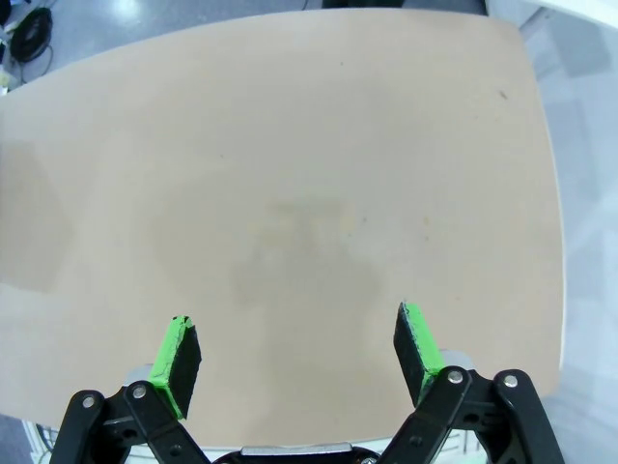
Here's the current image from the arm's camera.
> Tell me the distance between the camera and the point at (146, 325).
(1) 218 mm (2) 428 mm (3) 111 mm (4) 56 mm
2
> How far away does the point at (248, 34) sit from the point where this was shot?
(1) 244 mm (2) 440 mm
2
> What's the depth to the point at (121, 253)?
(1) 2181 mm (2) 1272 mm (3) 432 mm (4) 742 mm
3
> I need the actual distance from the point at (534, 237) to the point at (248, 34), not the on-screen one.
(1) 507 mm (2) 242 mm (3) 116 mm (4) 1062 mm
1
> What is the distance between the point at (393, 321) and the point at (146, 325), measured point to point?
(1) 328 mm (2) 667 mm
1
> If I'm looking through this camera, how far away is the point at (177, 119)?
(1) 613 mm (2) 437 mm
2
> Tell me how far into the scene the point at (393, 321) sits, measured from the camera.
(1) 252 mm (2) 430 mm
2
